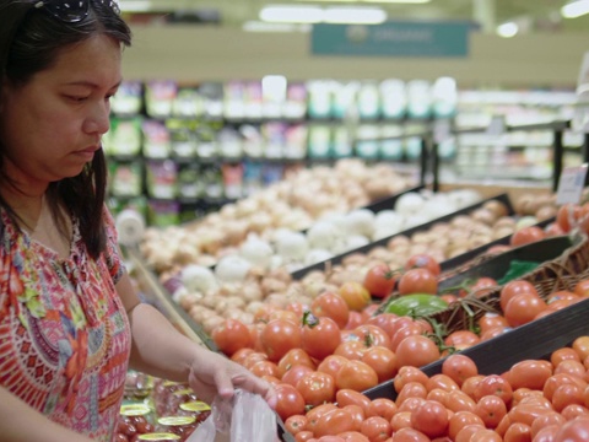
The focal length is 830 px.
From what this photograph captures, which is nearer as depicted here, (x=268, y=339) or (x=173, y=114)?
(x=268, y=339)

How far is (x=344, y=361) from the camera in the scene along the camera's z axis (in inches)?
87.9

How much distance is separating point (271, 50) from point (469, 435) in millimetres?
8242

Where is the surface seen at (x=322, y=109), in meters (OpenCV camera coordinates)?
(0.34, -1.36, 10.17)

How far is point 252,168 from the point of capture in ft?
32.7

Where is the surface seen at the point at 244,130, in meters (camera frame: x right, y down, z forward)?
(-0.59, -1.08, 9.95)

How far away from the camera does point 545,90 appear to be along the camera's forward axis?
11329 millimetres

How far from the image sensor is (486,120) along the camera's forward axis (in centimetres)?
1089

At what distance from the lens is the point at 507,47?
10.1 meters

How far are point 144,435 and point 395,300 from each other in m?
1.14

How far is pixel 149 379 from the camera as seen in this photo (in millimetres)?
2567

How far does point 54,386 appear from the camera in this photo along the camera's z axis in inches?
52.0

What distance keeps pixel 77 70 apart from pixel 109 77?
0.19ft

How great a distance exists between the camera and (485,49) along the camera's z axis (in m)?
10.00

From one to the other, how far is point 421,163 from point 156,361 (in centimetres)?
431

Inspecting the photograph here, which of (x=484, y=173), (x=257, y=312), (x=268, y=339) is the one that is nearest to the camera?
(x=268, y=339)

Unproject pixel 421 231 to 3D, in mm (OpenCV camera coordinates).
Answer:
(671, 55, 4389)

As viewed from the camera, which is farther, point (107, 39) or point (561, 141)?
point (561, 141)

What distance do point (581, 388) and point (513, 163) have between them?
31.8 feet

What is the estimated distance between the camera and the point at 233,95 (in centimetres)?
987

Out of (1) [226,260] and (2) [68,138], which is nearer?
(2) [68,138]

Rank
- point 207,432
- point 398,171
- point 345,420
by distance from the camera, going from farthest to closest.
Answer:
point 398,171
point 345,420
point 207,432

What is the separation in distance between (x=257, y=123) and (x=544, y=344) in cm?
810
